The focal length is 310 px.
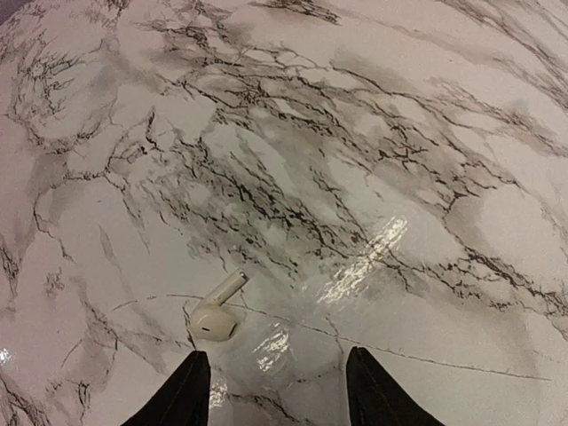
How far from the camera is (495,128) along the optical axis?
0.454ft

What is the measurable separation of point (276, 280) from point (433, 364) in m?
0.076

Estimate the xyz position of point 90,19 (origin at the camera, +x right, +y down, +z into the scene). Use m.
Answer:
(-0.191, -0.195, 0.230)

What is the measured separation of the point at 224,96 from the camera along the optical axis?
0.532 feet

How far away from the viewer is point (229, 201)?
13.8 centimetres

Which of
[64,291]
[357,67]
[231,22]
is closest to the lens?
[64,291]

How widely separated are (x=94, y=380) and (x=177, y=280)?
0.068m

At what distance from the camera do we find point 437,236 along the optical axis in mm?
122

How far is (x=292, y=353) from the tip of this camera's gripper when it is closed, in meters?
0.020

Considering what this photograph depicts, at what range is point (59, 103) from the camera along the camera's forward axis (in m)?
0.184

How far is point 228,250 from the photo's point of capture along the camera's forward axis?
0.130m

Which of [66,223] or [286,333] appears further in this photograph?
[66,223]

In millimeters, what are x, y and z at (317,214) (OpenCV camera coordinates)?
(18, 1, 132)

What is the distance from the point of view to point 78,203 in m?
0.148

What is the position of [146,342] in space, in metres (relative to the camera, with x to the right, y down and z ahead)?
(-0.057, 0.058, 0.118)

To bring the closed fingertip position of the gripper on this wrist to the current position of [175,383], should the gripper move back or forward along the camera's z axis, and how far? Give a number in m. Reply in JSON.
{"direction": "back", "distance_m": 0.023}

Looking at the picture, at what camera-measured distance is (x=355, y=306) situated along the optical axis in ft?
0.381

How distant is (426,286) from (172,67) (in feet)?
0.627

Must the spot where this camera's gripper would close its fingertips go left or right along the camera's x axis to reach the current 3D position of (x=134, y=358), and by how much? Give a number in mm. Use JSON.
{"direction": "left", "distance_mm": 65}

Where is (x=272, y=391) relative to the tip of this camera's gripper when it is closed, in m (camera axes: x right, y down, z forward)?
(-0.002, 0.020, 0.013)

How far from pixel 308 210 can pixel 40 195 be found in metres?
0.166

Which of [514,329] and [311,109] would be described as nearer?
[514,329]

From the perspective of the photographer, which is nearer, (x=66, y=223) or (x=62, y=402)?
(x=62, y=402)

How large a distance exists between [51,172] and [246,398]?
0.175 metres

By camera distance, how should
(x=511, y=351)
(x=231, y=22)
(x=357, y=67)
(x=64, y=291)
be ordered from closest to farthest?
(x=511, y=351), (x=64, y=291), (x=357, y=67), (x=231, y=22)

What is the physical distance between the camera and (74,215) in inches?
5.75
